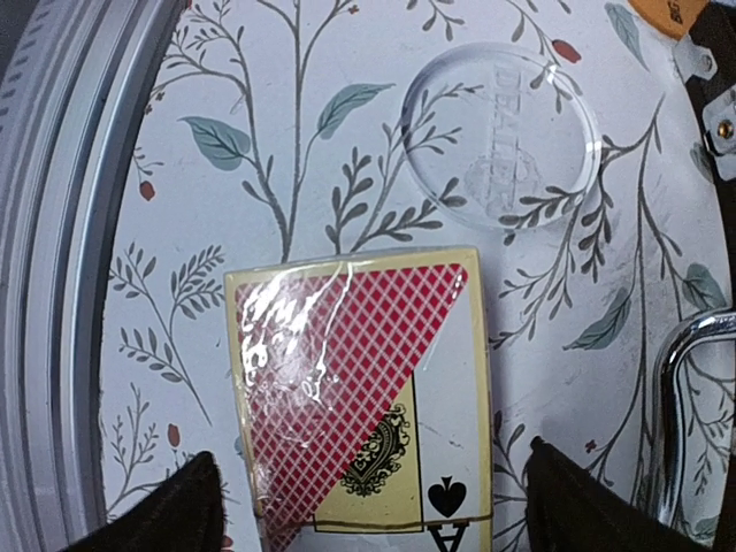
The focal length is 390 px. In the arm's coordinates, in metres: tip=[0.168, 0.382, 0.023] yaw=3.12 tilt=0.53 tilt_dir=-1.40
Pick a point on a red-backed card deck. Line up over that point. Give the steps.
Red-backed card deck: at (361, 376)
Where the gripper would land: (375, 474)
Error right in the picture ≈ -0.002 m
Error up in the picture ≈ 0.028 m
Picture right, in the arm's axes = (cos(yaw), sin(yaw)) = (cos(3.12), sin(3.12)) = (-1.000, 0.022)
Picture up, in the arm's axes = (-sin(yaw), cos(yaw)) = (-0.022, -1.000)
Move = error right · picture right + error up · picture up = -0.002 · (-1.000, 0.022) + 0.028 · (-0.022, -1.000) = (0.001, -0.028) m
New position = tip + move = (0.168, 0.382) + (0.001, -0.028) = (0.169, 0.354) m
Length of the move = √(0.001² + (-0.028)²) = 0.028 m
Lined up before moving (within 0.02 m)? 0.028 ≥ 0.02, so no
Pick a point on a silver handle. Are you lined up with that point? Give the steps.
Silver handle: at (702, 332)
Where the gripper would land: (375, 474)
Error right in the picture ≈ 0.096 m
Error up in the picture ≈ 0.032 m
Picture right, in the arm's axes = (cos(yaw), sin(yaw)) = (cos(3.12), sin(3.12)) = (-1.000, 0.022)
Picture up, in the arm's axes = (-sin(yaw), cos(yaw)) = (-0.022, -1.000)
Move = error right · picture right + error up · picture up = 0.096 · (-1.000, 0.022) + 0.032 · (-0.022, -1.000) = (-0.097, -0.030) m
New position = tip + move = (0.168, 0.382) + (-0.097, -0.030) = (0.071, 0.352) m
Length of the move = √((-0.097)² + (-0.030)²) = 0.102 m
Lined up (within 0.02 m)? 0.102 ≥ 0.02, so no
